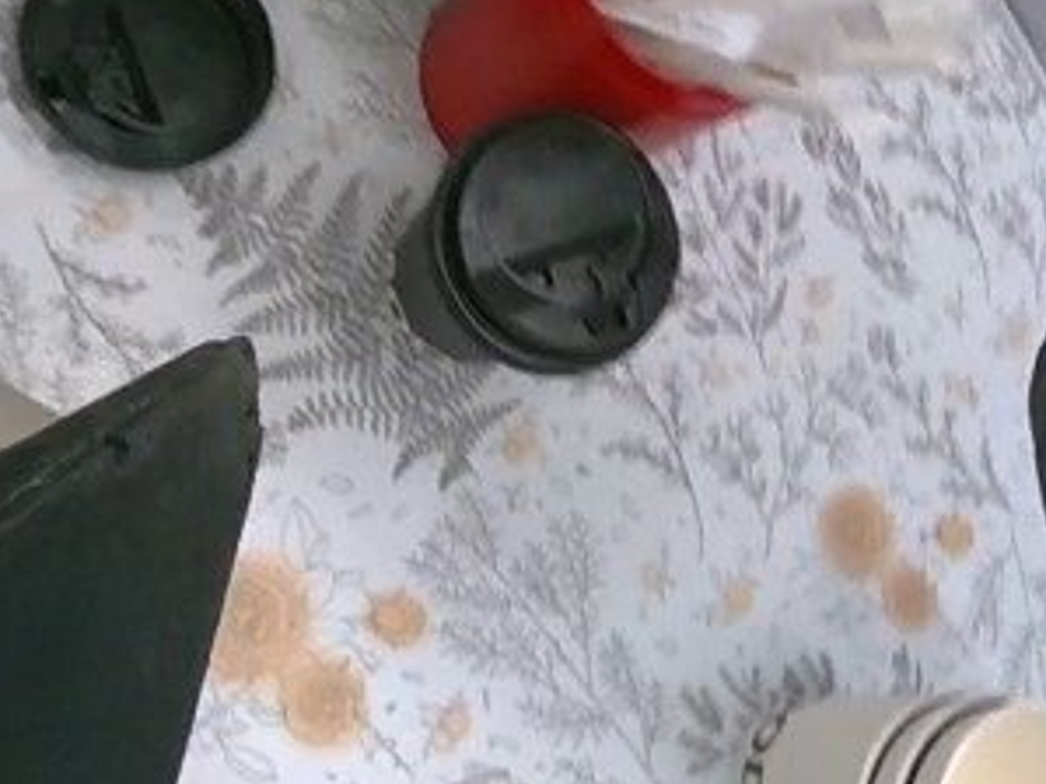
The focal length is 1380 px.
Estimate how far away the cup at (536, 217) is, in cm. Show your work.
Actual size ≈ 8.4 cm
Opposite edges: (536, 117), (536, 372)
Apparent size = 372 - 117 = 255 px
Distance from the camera = focal length * actual size / apparent size = 1380 * 8.4 / 255 = 45.5 cm
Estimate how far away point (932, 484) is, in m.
0.64
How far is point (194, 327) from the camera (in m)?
0.50
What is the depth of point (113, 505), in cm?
10.9
